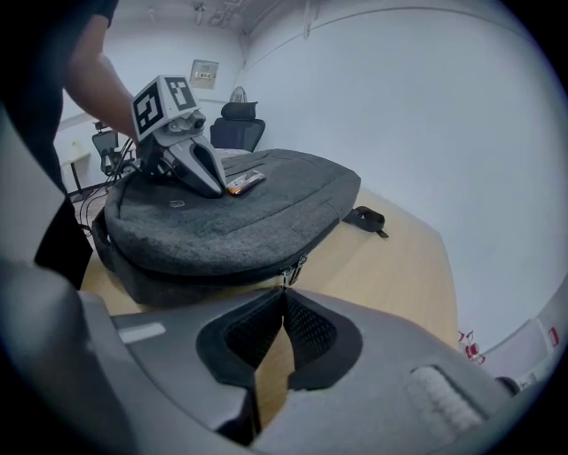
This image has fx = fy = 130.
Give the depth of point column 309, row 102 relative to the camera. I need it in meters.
0.86 metres

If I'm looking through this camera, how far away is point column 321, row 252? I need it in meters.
0.20 metres

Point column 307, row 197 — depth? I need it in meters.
0.22 metres

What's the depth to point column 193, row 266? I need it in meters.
0.07 metres

